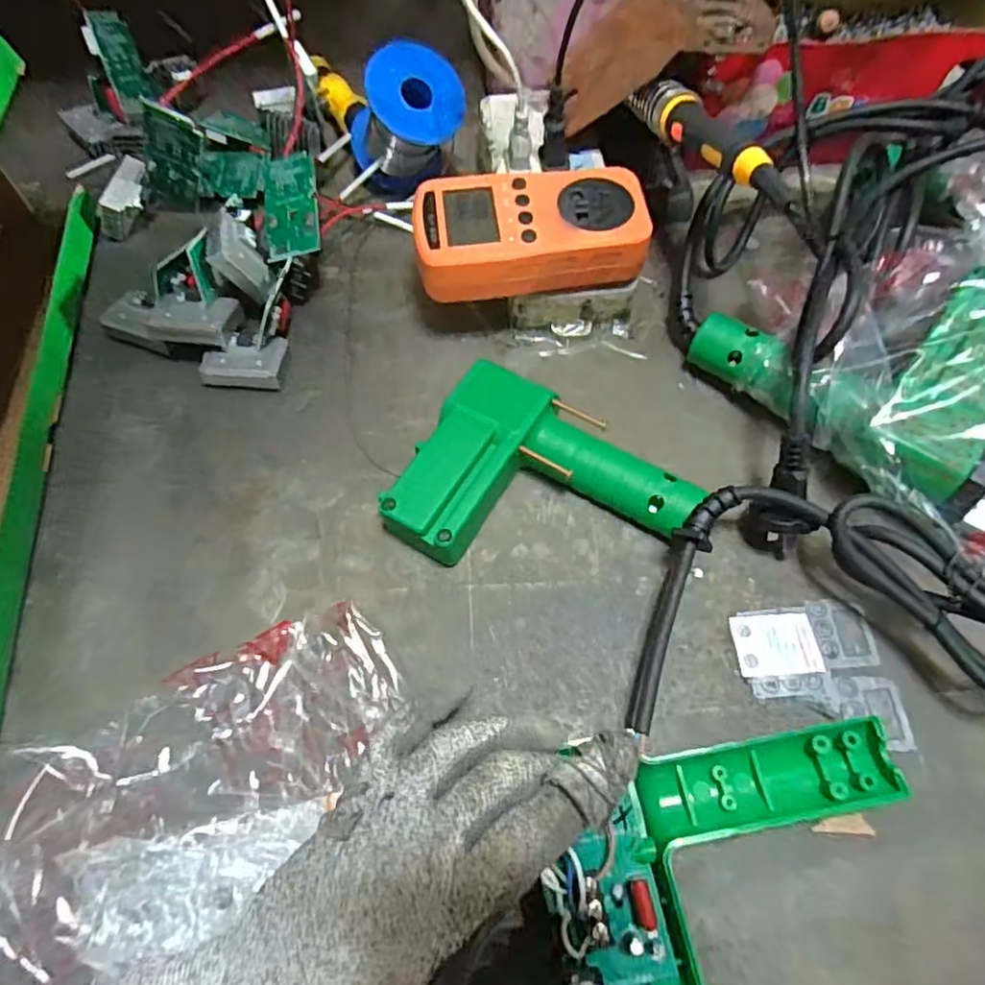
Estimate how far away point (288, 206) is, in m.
0.38
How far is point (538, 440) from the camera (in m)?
0.31
